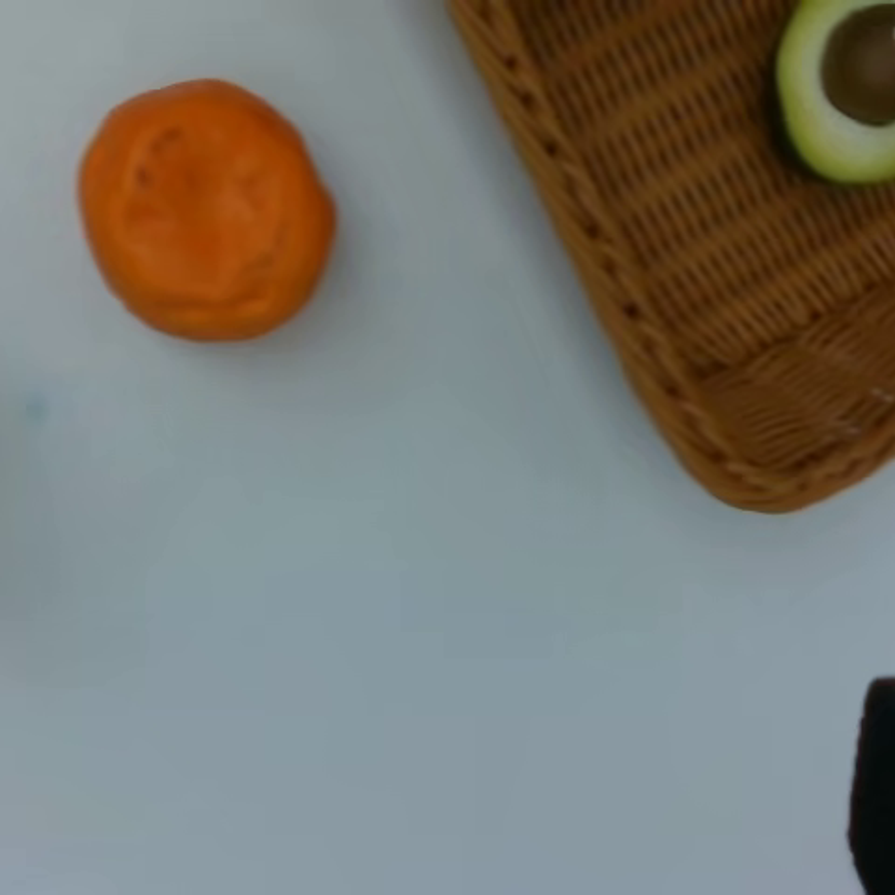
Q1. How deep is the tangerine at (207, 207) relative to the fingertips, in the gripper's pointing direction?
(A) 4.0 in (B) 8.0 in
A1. (B) 8.0 in

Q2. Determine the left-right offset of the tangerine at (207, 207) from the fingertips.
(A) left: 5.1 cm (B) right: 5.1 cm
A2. (A) left: 5.1 cm

